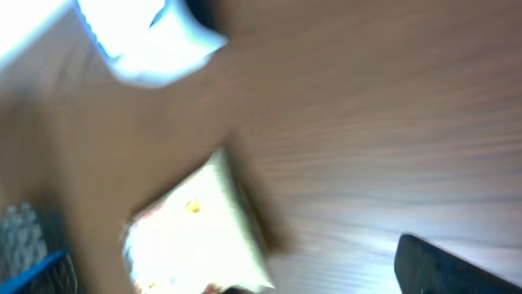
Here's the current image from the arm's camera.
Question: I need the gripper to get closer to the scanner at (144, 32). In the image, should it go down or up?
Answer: up

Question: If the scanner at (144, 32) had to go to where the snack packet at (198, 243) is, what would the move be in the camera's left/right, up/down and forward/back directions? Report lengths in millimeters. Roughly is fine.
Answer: right 39 mm, down 186 mm and forward 54 mm

